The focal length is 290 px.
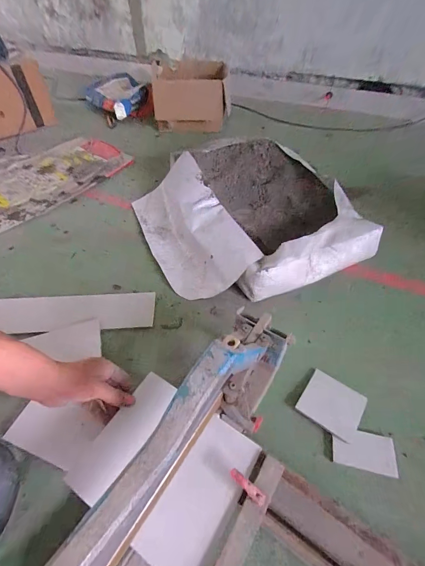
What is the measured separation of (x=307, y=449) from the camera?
508 millimetres

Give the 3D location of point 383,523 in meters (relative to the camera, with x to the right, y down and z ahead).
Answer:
(0.254, 0.358, 0.433)

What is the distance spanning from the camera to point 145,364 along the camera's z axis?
2.020ft

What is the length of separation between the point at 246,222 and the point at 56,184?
731 millimetres

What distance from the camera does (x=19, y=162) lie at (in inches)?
45.89

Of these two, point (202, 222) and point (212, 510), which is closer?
point (212, 510)

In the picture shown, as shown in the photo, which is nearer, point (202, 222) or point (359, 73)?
point (202, 222)

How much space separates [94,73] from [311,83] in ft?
4.819

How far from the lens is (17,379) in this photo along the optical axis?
1.341ft

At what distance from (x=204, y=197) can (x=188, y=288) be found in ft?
0.944

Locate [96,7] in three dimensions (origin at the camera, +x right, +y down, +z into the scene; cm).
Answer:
(-68.5, -163.0, 171.2)

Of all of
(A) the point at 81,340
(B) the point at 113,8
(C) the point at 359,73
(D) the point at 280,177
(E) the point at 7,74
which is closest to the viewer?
(A) the point at 81,340

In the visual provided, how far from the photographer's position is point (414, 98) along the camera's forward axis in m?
1.442

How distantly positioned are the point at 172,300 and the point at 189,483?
0.389 meters

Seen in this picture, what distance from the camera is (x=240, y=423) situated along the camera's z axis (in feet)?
1.619

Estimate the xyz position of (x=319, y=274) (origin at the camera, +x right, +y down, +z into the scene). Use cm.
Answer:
(27.2, -2.2, 73.8)

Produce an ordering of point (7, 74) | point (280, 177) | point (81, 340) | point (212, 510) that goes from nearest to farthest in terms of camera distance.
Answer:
point (212, 510) < point (81, 340) < point (280, 177) < point (7, 74)

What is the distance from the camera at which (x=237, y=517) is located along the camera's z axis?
15.93 inches

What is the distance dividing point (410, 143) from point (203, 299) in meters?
1.525

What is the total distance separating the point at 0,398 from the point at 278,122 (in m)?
1.606

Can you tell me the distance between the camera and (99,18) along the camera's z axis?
172.3 centimetres

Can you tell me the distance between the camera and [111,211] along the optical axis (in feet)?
3.206

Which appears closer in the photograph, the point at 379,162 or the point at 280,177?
the point at 280,177
